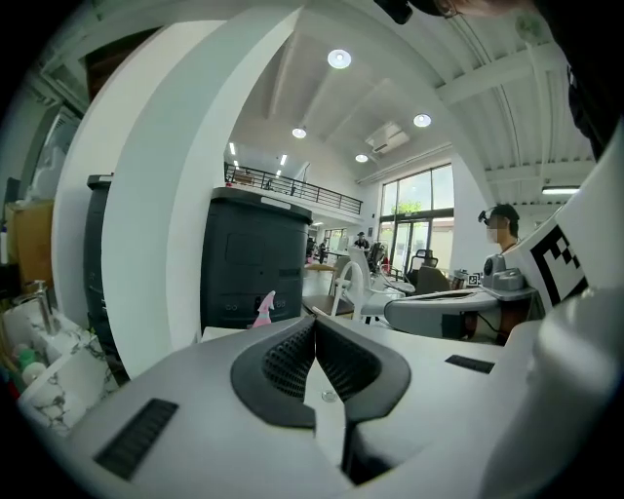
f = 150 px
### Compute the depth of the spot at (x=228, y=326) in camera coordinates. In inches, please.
21.8 in

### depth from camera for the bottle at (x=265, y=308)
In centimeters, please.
44.4 cm

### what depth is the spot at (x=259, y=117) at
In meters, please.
4.063 m

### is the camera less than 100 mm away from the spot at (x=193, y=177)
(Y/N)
N

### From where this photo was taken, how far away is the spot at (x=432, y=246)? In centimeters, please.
399.2 cm

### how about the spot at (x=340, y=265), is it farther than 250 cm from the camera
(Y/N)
N

